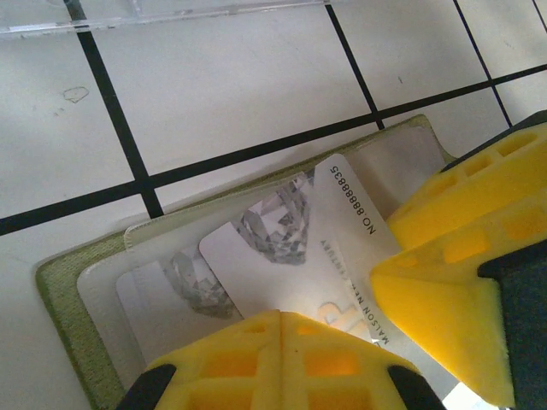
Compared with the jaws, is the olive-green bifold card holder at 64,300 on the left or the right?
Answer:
left
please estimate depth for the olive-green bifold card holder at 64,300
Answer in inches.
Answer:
3.2 inches
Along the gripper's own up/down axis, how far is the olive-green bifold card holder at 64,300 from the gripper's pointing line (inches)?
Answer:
up: 0.6 inches
